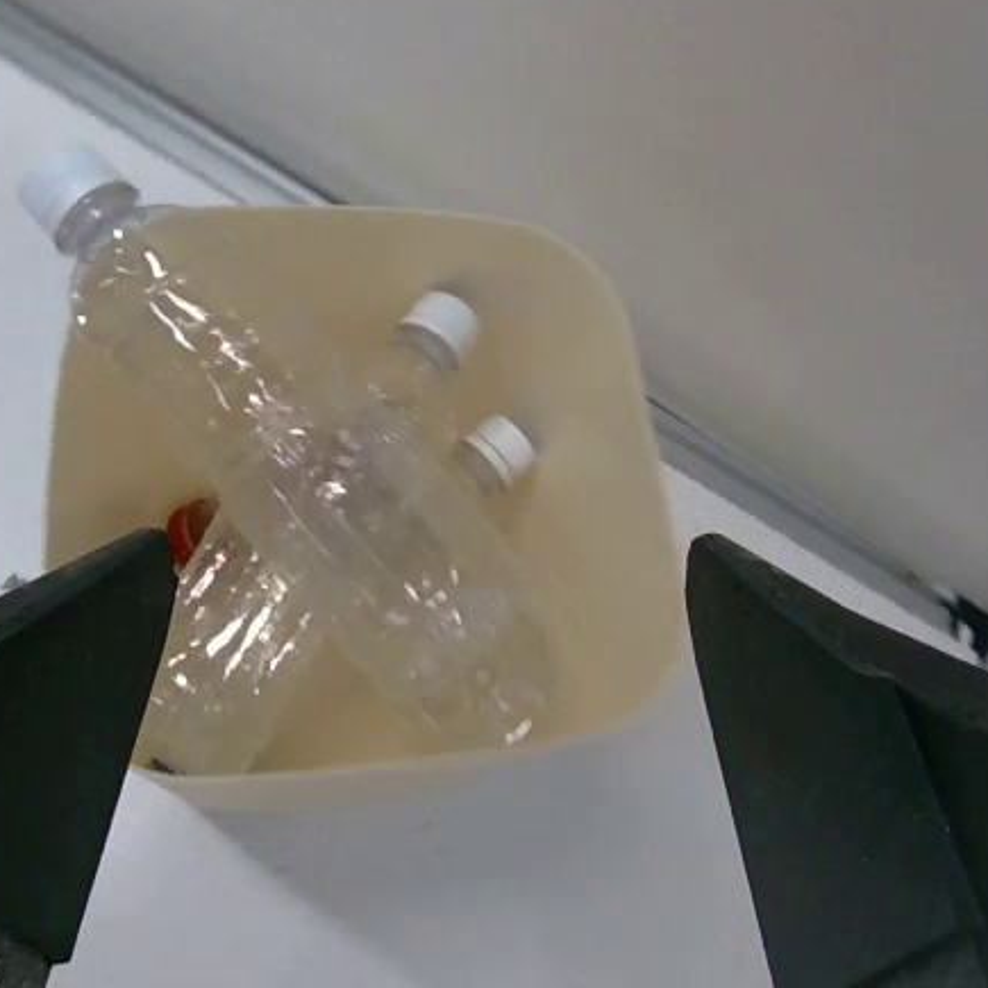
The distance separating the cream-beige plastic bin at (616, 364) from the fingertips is 21.4 cm.
